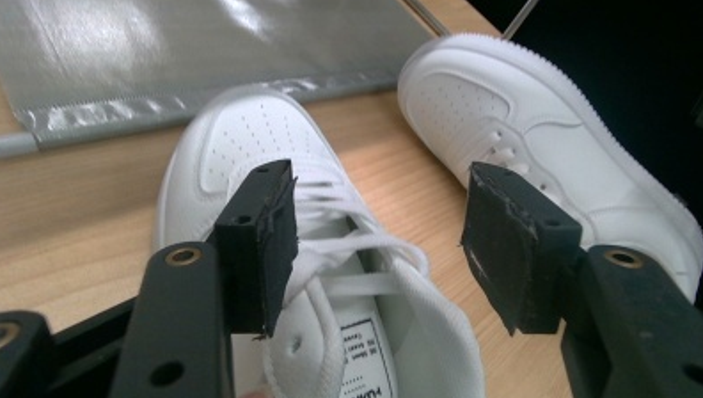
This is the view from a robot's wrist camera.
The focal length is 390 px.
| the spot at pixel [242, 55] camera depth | 31.7 centimetres |
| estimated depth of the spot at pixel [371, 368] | 15.4 centimetres |
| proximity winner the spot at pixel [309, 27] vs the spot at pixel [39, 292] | The spot at pixel [39, 292] |
